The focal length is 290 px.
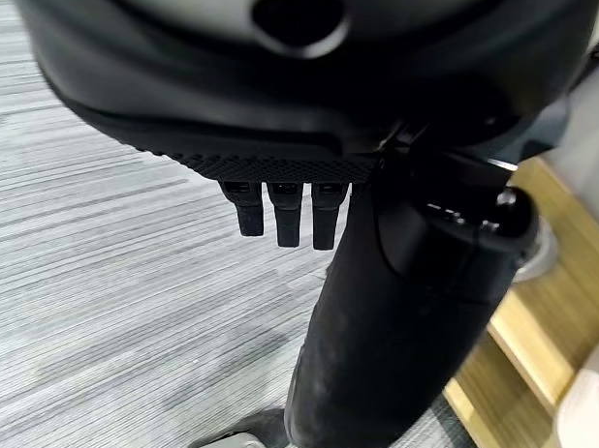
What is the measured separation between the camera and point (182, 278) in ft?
1.909

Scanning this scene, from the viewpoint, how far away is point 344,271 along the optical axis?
0.064 meters

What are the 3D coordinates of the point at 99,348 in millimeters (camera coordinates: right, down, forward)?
(-328, 206, 495)

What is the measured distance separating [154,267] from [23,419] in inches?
11.00

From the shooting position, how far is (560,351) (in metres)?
0.391

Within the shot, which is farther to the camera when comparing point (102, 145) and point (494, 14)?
point (102, 145)

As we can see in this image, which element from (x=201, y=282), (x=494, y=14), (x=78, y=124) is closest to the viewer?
(x=494, y=14)

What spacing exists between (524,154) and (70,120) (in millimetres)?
872

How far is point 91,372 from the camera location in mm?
477

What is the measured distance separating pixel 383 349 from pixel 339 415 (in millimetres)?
29

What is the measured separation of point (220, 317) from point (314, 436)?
0.515 m

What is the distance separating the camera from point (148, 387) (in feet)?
1.592

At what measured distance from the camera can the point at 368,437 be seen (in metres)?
0.075

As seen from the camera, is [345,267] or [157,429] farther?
[157,429]

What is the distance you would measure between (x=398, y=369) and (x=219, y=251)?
1.959ft

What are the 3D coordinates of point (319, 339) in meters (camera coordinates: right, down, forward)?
(0.005, 0.029, 0.073)

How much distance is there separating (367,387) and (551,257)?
0.519 m

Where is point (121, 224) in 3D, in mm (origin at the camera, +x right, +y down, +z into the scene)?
(-353, 1, 607)

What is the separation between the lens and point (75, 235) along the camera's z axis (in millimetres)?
575

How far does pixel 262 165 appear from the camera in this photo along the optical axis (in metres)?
0.080

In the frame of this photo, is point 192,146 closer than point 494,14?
No

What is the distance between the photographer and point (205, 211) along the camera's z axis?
663 millimetres

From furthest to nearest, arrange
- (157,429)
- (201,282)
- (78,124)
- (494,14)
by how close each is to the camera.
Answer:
(78,124), (201,282), (157,429), (494,14)
